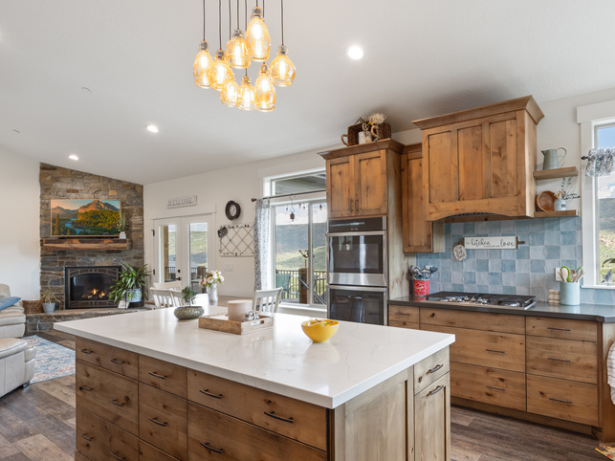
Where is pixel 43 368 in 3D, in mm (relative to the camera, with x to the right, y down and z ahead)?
(-3012, 1627, 4867)

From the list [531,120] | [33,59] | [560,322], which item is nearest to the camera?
[560,322]

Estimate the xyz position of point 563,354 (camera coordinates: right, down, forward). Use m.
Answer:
(1.80, 0.87, 2.46)

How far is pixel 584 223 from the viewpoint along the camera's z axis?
9.65 feet

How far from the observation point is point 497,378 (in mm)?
2751

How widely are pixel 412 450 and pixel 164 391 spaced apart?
113cm

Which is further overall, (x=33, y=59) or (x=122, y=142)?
(x=122, y=142)

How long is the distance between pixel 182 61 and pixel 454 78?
2512mm

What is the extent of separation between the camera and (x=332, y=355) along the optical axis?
1.59 metres

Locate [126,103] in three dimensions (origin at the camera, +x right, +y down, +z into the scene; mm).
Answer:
(-2063, -1470, 4920)

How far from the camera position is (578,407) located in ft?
7.82

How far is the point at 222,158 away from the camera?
6012 millimetres

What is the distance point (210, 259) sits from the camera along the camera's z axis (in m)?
6.67

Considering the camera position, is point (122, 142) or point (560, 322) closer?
point (560, 322)

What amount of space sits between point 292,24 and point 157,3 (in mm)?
1056

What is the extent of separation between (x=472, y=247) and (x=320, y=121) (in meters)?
2.12

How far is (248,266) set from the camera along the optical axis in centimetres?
600

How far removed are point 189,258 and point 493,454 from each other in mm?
5830

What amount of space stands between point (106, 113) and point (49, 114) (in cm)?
100

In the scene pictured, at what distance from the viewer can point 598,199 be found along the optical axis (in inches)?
115

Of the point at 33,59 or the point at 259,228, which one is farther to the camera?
the point at 259,228

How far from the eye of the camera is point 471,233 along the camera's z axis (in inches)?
140

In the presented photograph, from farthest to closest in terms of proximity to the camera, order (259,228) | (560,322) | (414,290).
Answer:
(259,228)
(414,290)
(560,322)
